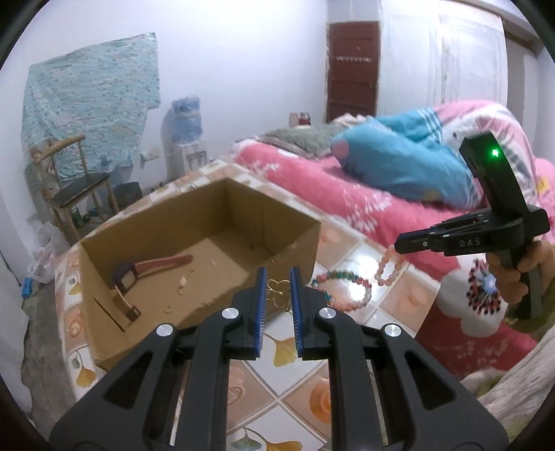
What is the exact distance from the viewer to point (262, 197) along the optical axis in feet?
1.099

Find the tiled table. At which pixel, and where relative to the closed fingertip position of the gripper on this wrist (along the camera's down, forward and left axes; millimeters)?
(347,250), offset (19, 244, -125)

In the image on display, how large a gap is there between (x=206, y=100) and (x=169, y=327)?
211.3cm

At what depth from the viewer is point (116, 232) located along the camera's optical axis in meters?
0.269

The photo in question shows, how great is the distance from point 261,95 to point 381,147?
6.575ft

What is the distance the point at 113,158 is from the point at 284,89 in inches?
78.61

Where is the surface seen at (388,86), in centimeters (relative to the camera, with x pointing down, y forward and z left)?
(-168.3, 202.7, -137.3)

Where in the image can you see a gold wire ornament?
[278,295]

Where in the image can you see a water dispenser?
(184,139)

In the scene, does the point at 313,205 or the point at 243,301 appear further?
the point at 313,205

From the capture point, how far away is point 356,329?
0.219 feet

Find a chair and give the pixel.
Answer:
(76, 187)

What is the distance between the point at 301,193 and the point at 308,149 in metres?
0.249

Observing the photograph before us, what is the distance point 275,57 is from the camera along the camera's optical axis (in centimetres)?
191.8

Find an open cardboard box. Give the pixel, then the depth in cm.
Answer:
(291, 250), 23.8 cm

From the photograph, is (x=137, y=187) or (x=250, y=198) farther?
(x=137, y=187)

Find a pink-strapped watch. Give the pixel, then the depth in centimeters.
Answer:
[168, 261], 33.4 centimeters

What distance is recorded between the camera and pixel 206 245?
0.396m

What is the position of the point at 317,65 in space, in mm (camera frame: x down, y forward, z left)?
(-2150, 2349, -530)

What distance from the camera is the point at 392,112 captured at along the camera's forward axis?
2.161 metres

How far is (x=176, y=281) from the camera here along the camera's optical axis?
0.317 m

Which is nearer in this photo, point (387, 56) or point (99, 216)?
point (99, 216)

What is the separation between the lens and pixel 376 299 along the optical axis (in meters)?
0.293
